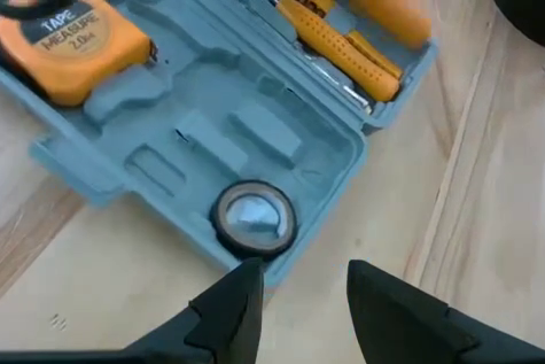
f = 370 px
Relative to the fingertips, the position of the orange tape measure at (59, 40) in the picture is higher.
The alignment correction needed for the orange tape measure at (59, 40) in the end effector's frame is 12 cm left and 7 cm up.
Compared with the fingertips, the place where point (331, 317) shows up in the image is lower.
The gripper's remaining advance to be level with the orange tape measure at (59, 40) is 10 cm.
